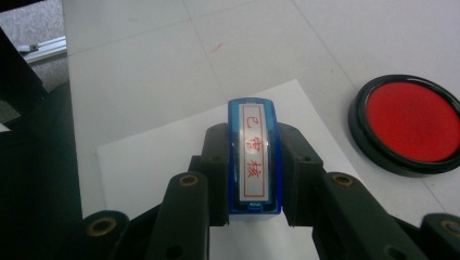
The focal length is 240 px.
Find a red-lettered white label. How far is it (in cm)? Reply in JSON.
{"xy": [253, 131], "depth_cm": 8.6}
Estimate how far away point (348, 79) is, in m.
0.174
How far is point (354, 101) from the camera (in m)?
0.156
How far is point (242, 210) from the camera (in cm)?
8.2
